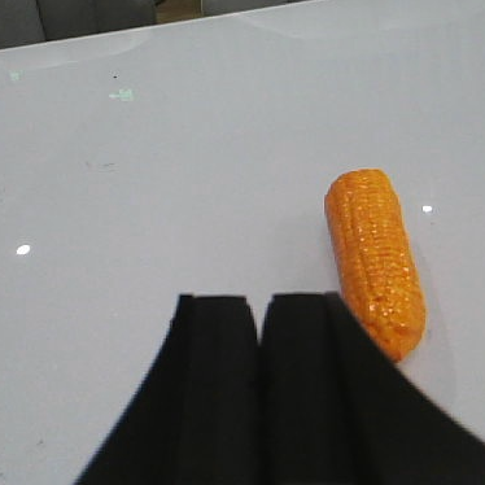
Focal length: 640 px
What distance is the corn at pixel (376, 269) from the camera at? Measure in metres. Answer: 0.318
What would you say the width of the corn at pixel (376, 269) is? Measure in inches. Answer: 1.5
